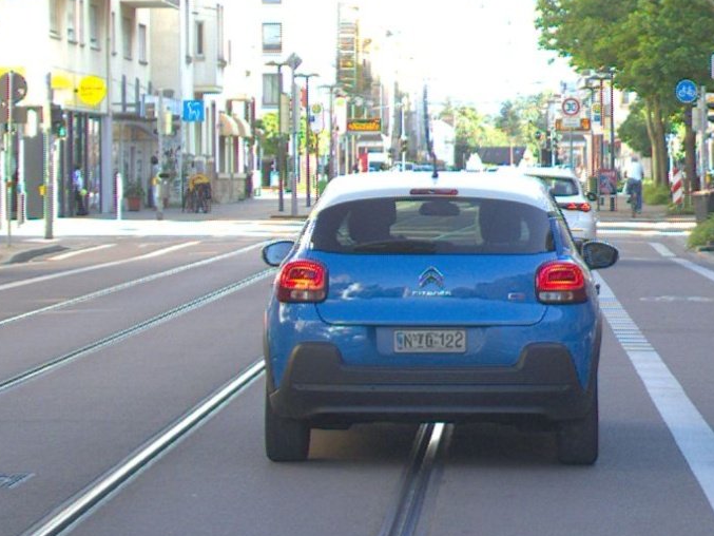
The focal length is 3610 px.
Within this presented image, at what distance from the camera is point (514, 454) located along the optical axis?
18710 mm

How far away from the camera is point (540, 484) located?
17.2 meters

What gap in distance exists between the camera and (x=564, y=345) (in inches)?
685

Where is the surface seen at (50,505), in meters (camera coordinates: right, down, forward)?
(-1.36, 1.05, 16.23)

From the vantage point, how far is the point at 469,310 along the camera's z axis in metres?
17.4

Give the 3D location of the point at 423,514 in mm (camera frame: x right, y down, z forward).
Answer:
(292, 1068, 15785)

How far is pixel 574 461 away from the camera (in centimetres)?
1851

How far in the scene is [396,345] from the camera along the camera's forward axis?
17396 mm

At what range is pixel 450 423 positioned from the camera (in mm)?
17513

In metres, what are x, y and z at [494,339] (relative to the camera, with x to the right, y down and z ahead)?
(0.66, 0.34, 17.33)

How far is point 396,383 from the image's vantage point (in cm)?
1737

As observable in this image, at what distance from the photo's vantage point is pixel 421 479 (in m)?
17.4
